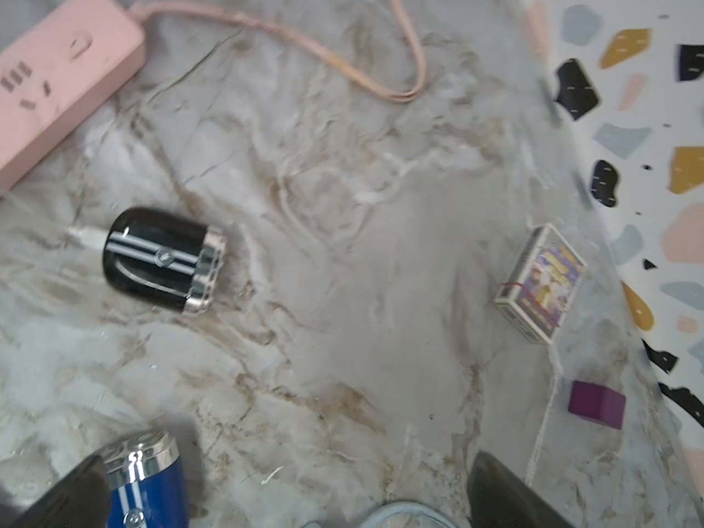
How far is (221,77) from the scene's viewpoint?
0.853 ft

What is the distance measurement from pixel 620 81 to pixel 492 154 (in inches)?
5.48

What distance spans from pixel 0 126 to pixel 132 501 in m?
0.207

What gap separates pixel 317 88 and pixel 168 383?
0.778 ft

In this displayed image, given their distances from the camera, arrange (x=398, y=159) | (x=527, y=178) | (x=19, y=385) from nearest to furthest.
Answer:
1. (x=19, y=385)
2. (x=398, y=159)
3. (x=527, y=178)

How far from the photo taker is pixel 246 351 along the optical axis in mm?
253

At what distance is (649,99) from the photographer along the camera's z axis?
0.390 metres

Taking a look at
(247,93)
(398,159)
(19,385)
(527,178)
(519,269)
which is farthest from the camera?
(527,178)

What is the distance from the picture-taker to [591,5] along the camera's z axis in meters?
0.390

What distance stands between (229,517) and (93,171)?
0.235m

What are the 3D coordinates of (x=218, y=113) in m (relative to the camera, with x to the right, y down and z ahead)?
(-0.100, -0.104, 0.257)

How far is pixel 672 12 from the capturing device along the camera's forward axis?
0.356m

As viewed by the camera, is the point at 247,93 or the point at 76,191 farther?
the point at 247,93

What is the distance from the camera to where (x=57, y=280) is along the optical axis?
0.661 feet

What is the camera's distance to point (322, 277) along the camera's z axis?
285mm

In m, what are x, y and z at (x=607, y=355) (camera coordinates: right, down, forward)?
(0.253, 0.087, 0.425)

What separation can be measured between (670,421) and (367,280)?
41.7 centimetres

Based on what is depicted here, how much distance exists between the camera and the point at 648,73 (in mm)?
382

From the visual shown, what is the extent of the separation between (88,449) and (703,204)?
21.11 inches

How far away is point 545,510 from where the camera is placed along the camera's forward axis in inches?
3.20

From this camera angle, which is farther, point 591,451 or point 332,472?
point 591,451

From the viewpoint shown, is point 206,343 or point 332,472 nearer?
point 206,343

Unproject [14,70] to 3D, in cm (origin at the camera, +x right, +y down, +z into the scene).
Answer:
(-19.1, -10.3, 17.7)
